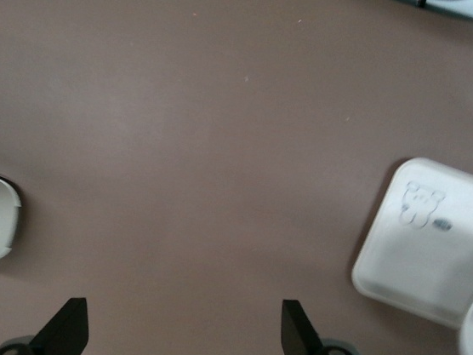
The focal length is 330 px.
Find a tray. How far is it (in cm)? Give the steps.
Location: (419, 243)
Edges: (403, 309), (455, 169)
Span in the image = √((455 − 403)² + (309 − 169)²) = 149 px
Physical span ≈ 22.9 cm
Distance from the camera = focal length × physical span / span in the image = 330 × 22.9 / 149 = 50.7 cm
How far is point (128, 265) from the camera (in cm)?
53.4
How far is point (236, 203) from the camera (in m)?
0.516
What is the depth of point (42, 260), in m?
0.540
